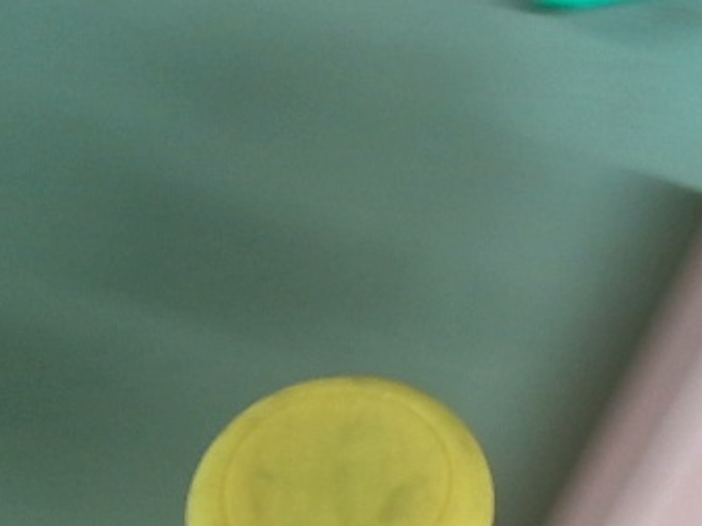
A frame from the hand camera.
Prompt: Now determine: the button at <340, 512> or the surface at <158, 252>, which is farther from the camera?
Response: surface at <158, 252>

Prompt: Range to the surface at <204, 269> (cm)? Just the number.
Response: 40.9

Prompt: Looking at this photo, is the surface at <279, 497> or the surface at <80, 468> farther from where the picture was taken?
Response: surface at <80, 468>

